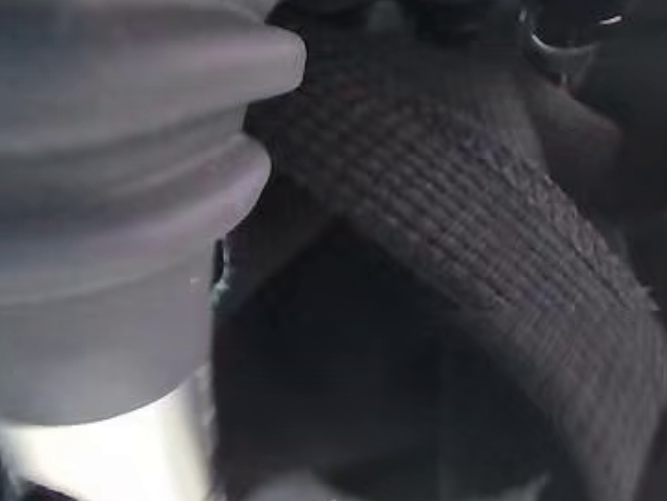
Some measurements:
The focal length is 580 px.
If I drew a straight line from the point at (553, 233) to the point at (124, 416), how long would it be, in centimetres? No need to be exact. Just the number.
5

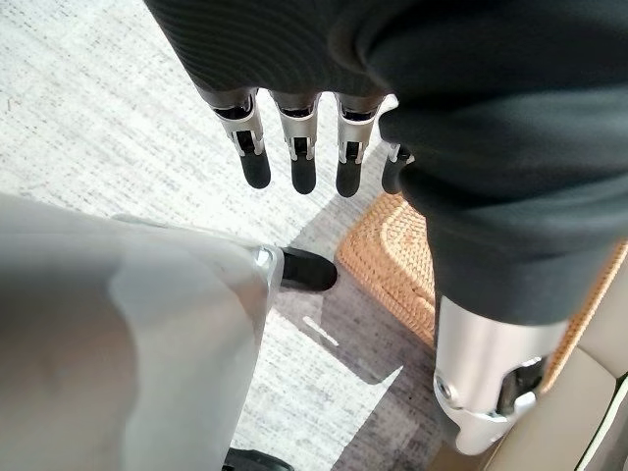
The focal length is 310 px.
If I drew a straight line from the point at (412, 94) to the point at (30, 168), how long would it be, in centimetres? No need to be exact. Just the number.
67

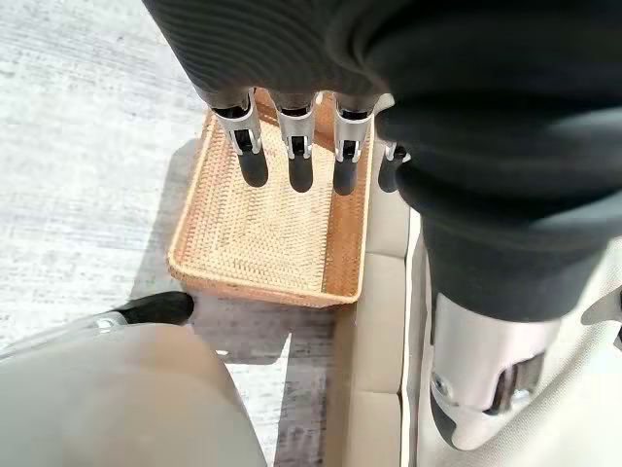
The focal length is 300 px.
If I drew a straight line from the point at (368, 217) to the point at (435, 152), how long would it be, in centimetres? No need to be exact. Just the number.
46

